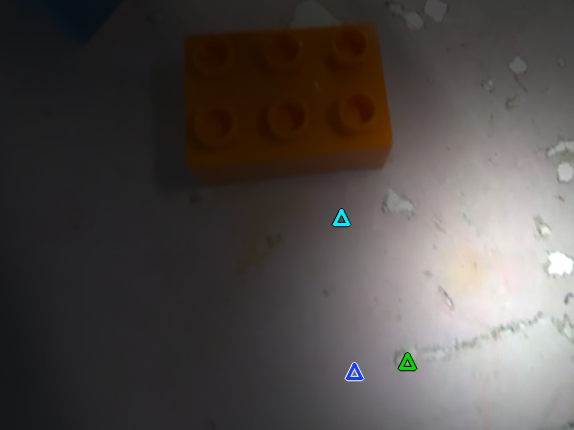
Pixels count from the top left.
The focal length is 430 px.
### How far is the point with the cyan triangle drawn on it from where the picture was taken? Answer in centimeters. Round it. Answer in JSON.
{"result_cm": 12}

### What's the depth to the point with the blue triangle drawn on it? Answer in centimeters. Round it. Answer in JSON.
{"result_cm": 11}

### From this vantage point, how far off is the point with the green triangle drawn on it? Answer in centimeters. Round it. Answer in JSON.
{"result_cm": 11}

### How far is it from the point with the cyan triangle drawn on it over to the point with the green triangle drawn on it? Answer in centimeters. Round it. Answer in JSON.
{"result_cm": 4}

